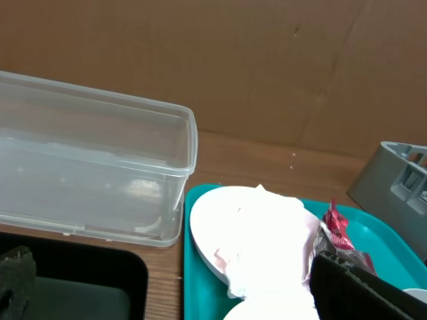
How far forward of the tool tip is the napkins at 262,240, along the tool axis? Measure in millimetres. 204 millimetres
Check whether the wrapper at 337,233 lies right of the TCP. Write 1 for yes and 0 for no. 1
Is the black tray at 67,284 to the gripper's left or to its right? Left
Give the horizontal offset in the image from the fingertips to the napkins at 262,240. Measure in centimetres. Right by 10.9 centimetres
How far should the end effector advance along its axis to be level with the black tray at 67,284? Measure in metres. 0.114 metres
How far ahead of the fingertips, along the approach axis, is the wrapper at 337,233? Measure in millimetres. 191 millimetres
